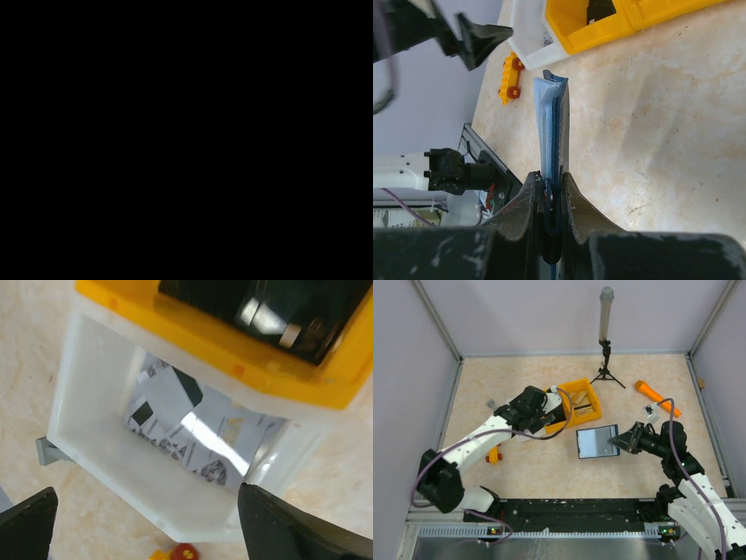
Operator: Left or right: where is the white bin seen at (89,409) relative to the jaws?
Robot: Left
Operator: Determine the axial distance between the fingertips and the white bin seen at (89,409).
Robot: 12.0 cm
